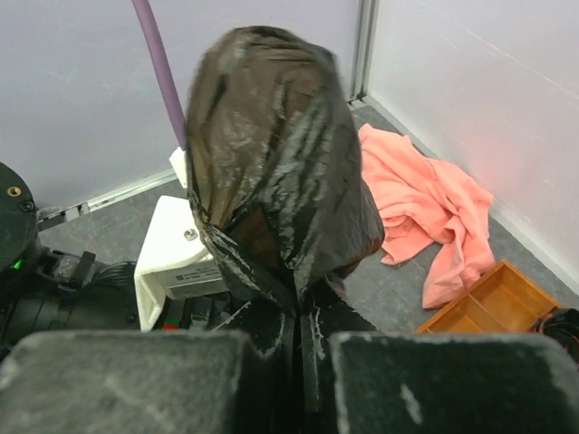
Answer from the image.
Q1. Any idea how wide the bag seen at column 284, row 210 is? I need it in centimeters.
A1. 4.4 centimeters.

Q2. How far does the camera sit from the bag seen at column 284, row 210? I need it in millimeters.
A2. 90 millimeters.

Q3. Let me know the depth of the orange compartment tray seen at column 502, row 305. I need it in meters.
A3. 0.586 meters.

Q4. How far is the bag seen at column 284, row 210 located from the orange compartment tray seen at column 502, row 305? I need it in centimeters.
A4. 59.3 centimeters.

